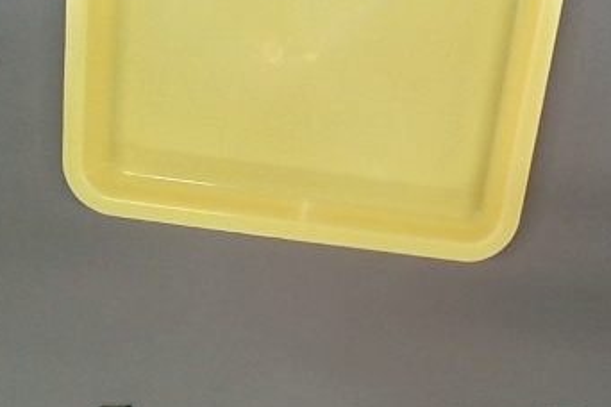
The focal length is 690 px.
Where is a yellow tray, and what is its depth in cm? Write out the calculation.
Location: (281, 225)
Endpoints: (66, 12), (547, 85)
Size in the image = sqrt((547 - 66)^2 + (85 - 12)^2) = 487 px
Actual size ≈ 33.8 cm
Distance from the camera = focal length * actual size / size in the image = 690 * 33.8 / 487 = 47.9 cm
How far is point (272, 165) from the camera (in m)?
0.525
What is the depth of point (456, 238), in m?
0.519
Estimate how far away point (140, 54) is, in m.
0.504
